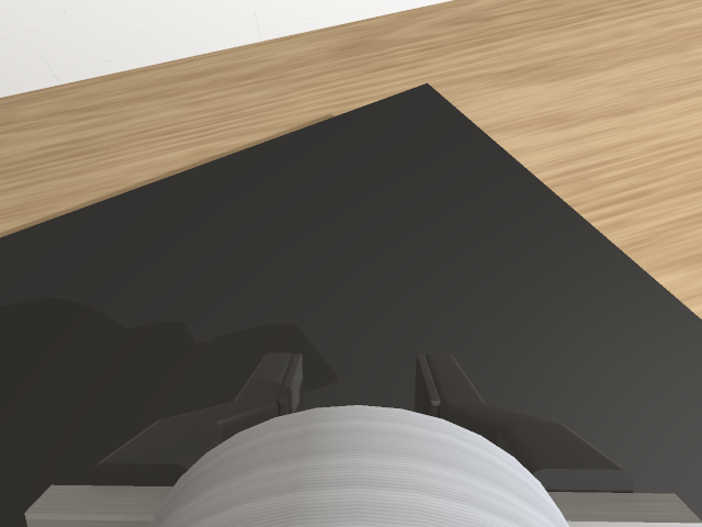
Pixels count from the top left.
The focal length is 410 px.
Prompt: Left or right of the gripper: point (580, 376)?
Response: Right

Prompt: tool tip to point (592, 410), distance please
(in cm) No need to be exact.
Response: About 8 centimetres

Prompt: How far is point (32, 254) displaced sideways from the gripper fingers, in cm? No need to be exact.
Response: 14 centimetres to the left

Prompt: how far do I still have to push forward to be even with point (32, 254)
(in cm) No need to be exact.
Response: About 8 centimetres

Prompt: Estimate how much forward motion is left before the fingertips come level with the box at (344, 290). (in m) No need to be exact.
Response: About 0.05 metres

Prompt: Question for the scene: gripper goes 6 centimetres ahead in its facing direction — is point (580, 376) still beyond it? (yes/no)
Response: No

